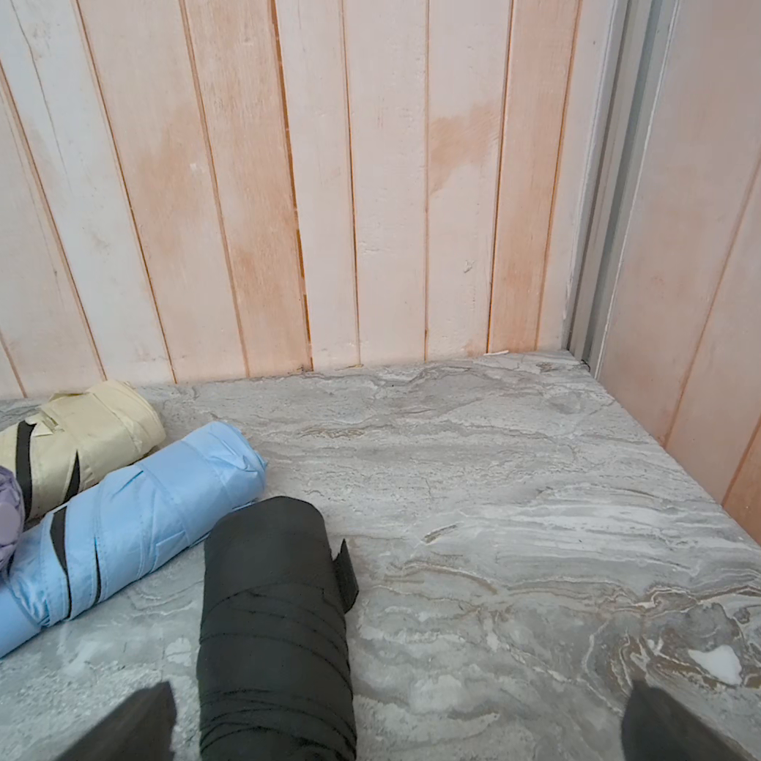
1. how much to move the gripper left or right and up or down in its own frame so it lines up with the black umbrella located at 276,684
5.0 centimeters to the left, 7.9 centimeters down
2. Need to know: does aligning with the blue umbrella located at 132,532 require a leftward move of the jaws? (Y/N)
Y
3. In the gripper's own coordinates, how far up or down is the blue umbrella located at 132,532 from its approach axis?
6.8 centimeters down
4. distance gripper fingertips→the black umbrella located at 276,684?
approximately 11.6 centimeters
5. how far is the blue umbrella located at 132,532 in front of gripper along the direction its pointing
approximately 14.3 centimeters
